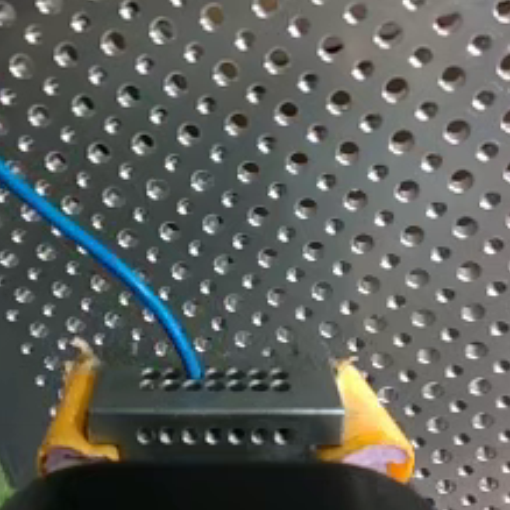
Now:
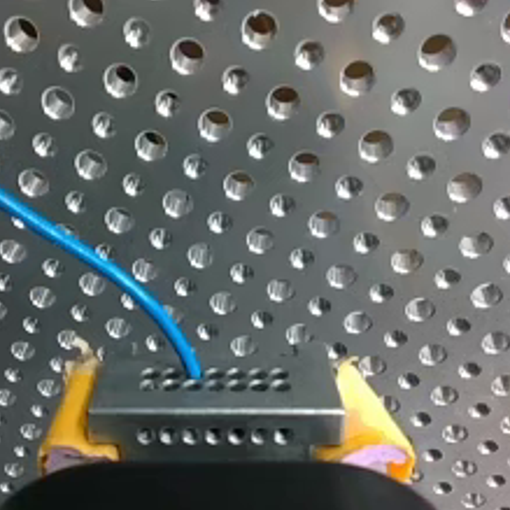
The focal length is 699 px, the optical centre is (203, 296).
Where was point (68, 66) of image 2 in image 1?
[224, 202]
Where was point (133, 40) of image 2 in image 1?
[271, 194]
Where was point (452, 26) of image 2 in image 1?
[474, 214]
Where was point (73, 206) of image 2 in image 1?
[203, 289]
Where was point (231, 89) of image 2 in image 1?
[327, 231]
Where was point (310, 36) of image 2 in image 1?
[384, 207]
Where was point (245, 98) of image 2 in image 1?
[336, 238]
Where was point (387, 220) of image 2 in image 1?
[417, 326]
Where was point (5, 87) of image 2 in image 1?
[178, 209]
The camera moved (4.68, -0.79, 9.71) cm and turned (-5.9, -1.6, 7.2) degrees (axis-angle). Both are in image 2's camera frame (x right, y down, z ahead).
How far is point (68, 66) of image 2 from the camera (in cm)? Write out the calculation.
Match in image 1: (224, 202)
Lens distortion: small
Without the rotation = (224, 202) rotated by (5.9, 1.6, -7.2) degrees = (227, 124)
Parallax in x = 227 - 68 = 159 px
Pixels from centre = 227 - 203 = 24 px
Depth = (focal length * move right - pixels from centre * move ahead) / parallax = (699 * 4.68 - 24 * 9.71) / 159 = (3271.32 - 233.04) / 159 = 3038.28 / 159 = 19.1 cm
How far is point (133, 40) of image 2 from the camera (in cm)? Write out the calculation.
Match in image 1: (271, 194)
Lens distortion: small
Without the rotation = (271, 194) rotated by (5.9, 1.6, -7.2) degrees = (274, 110)
Parallax in x = 274 - 133 = 141 px
Pixels from centre = 274 - 203 = 71 px
Depth = (focal length * move right - pixels from centre * move ahead) / parallax = (699 * 4.68 - 71 * 9.71) / 141 = (3271.32 - 689.41) / 141 = 2581.91 / 141 = 18.3 cm
